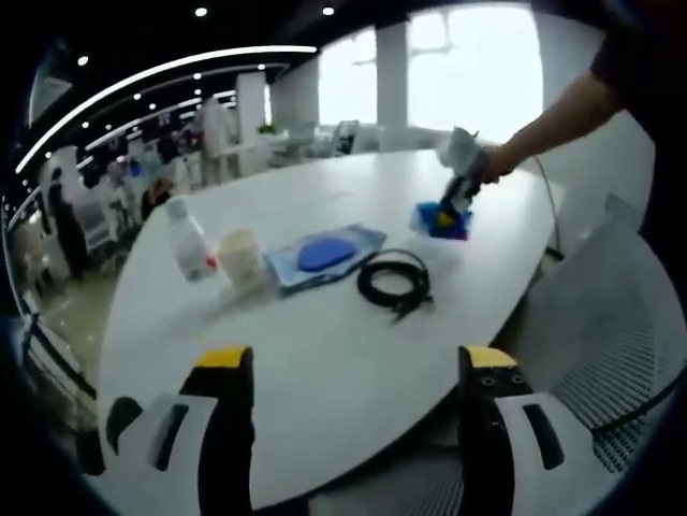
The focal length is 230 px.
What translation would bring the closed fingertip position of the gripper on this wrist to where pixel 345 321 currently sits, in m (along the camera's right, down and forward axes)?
(-0.008, 0.038, 0.166)

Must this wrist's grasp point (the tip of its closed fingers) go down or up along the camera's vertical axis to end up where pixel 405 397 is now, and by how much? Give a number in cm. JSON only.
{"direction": "down", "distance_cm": 9.8}

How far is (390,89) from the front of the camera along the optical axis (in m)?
2.540

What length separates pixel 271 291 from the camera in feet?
1.115

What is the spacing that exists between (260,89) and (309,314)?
602.2 centimetres

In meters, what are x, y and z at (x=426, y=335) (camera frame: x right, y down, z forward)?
(0.093, 0.103, 0.265)

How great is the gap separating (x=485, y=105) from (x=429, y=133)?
2.728ft

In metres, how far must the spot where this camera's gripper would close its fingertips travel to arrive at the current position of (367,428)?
0.127

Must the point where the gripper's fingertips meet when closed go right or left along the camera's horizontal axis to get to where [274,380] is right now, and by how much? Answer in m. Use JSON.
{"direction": "left", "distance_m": 0.085}

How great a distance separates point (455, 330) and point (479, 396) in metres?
0.226

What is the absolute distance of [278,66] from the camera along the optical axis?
389.3 cm

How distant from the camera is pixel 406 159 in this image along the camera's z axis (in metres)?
1.256

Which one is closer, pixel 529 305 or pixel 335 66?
pixel 529 305

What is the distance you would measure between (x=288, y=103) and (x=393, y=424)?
6.160m

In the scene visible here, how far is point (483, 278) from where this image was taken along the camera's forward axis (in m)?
0.350

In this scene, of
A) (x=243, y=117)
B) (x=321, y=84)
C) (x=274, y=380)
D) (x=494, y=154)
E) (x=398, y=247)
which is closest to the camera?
(x=274, y=380)

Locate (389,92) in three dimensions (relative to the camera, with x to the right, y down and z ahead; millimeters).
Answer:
(504, -2235, 2571)

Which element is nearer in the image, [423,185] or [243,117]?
[423,185]

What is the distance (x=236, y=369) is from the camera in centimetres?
8.4

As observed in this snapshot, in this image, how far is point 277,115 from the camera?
5172 millimetres

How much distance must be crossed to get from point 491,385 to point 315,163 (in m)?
1.230

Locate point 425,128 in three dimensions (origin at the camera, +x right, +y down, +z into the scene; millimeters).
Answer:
(906, -1562, 2433)

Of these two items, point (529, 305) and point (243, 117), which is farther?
point (243, 117)

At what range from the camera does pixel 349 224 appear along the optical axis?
530 millimetres

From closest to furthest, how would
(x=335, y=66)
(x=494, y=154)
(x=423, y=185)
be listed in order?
(x=494, y=154), (x=423, y=185), (x=335, y=66)

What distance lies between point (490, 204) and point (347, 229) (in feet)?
1.682

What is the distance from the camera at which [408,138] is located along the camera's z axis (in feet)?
8.769
